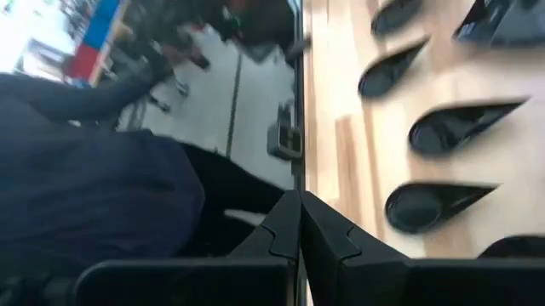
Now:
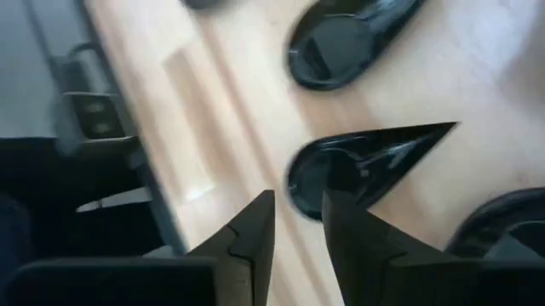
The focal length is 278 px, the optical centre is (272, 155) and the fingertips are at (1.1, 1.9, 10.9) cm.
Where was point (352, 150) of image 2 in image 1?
[434, 191]
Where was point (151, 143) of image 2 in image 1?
[308, 166]
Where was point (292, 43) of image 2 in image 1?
[416, 125]
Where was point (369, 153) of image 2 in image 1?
[442, 196]
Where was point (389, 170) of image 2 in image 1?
[451, 207]
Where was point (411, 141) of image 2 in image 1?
[468, 194]
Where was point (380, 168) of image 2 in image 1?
[446, 206]
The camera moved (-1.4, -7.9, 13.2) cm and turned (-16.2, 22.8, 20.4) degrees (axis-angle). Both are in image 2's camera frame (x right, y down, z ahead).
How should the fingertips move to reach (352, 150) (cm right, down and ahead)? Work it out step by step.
Same point in image 1: (434, 191)
Lens distortion: small
Corrected for the turn = (434, 191) rotated by (16.2, -22.8, -20.4) degrees = (301, 78)
Disparity in y = 78 − 150 = -72 px
Pixels from centre = 78 − 155 = -77 px
Depth = (focal length × move down − pixels from centre × move ahead) ÷ disparity = (278 × (-7.9) − (-77) × 13.2) ÷ (-72) = (-2196.2 − (-1016.4)) ÷ (-72) = -1179.8 ÷ (-72) = 16.4 cm
Right of the camera = (x − centre x) × depth ÷ focal length = (352 − 272) × 16.4 ÷ 278 = 4.7 cm
Down from the camera = (y − centre y) × depth ÷ focal length = (150 − 155) × 16.4 ÷ 278 = -0.3 cm
From the fingertips = (right, down, depth) − fingertips = (4.7, -0.3, 16.4) − (1.1, 1.9, 10.9) = (3.6, -2.2, 5.5) cm
If I closed now, would that point be between the fingertips? no
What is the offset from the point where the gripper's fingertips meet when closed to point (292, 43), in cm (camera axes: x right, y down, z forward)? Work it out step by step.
Same point in image 1: (416, 125)
Lens distortion: small
Corrected for the turn = (416, 125) rotated by (16.2, -22.8, -20.4) degrees = (270, 19)
Disparity in y = 19 − 43 = -24 px
Pixels from centre = 19 − 155 = -136 px
Depth = (focal length × move down − pixels from centre × move ahead) ÷ disparity = (278 × (-7.9) − (-136) × 13.2) ÷ (-24) = (-2196.2 − (-1795.2)) ÷ (-24) = -401 ÷ (-24) = 16.7 cm
Right of the camera = (x − centre x) × depth ÷ focal length = (292 − 272) × 16.7 ÷ 278 = 1.2 cm
Down from the camera = (y − centre y) × depth ÷ focal length = (43 − 155) × 16.7 ÷ 278 = -6.7 cm
From the fingertips = (right, down, depth) − fingertips = (1.2, -6.7, 16.7) − (1.1, 1.9, 10.9) = (0.1, -8.6, 5.8) cm
If I closed now, would that point be between the fingertips? no
